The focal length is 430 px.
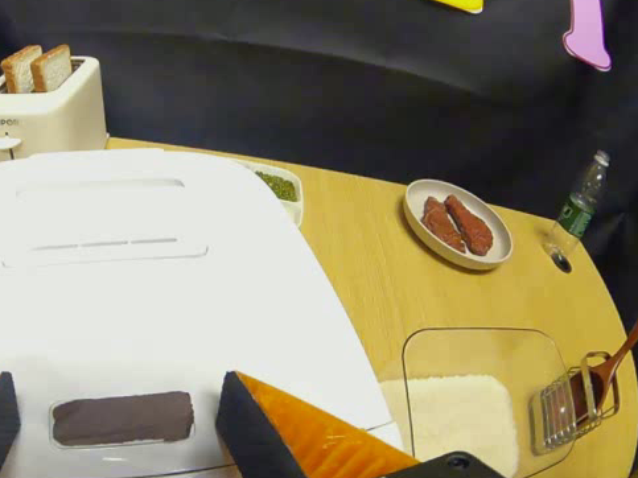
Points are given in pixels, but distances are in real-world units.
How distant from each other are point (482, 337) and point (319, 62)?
52.0 centimetres

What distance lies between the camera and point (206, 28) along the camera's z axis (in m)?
0.576

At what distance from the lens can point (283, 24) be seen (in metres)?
0.603

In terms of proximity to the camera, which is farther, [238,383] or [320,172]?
[320,172]

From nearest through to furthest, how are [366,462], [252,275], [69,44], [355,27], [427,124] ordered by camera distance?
[366,462]
[252,275]
[69,44]
[355,27]
[427,124]

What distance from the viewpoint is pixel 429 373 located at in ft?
1.344

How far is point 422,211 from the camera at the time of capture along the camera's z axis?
0.655 metres

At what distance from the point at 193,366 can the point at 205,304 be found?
3.8 centimetres

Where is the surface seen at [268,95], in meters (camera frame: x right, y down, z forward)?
(-0.070, -0.270, 0.674)

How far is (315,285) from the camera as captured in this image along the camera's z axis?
0.729ft

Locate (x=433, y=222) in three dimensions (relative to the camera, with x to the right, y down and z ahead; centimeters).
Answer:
(17.4, -2.5, 61.3)

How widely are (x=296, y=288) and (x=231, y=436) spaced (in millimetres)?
98

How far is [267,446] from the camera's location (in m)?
0.113

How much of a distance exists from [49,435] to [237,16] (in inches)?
26.19

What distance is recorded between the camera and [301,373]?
7.08 inches

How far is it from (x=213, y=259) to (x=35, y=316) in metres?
0.097

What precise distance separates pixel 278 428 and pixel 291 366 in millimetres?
58

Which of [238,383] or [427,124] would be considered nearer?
[238,383]

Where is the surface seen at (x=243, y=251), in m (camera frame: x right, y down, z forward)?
(-0.041, 0.008, 0.228)

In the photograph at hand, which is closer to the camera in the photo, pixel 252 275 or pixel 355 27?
pixel 252 275

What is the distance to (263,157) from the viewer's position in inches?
29.45

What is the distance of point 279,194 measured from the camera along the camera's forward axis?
59.4cm

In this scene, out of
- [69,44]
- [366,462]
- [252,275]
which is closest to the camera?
[366,462]
